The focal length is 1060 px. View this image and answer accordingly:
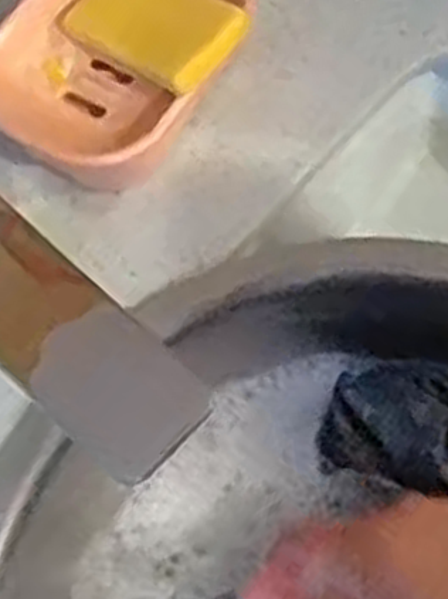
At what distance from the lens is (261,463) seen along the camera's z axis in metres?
0.548

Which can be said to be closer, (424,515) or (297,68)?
(424,515)

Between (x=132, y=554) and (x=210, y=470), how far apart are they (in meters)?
0.055

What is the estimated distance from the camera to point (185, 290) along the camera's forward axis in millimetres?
505

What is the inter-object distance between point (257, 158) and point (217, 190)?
2.7 centimetres

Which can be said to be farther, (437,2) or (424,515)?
(437,2)

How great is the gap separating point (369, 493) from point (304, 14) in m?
0.255

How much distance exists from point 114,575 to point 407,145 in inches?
11.24

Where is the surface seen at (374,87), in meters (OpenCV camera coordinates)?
(0.080, -0.112, 0.549)

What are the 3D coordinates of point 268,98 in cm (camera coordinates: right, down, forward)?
(2.3, -10.4, 54.3)

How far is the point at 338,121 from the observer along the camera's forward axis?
1.773ft

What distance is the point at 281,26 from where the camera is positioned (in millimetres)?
559

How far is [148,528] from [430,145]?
26.5 centimetres

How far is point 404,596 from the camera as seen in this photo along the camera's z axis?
0.355 metres

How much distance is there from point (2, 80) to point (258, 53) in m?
0.134

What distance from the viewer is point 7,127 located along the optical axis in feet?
1.634

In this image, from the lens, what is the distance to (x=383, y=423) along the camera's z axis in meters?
0.501

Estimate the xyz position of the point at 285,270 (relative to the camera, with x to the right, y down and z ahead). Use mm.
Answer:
(30, -14, 514)

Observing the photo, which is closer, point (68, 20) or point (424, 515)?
point (424, 515)

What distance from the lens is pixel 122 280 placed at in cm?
51.0

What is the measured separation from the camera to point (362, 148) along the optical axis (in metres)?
0.609
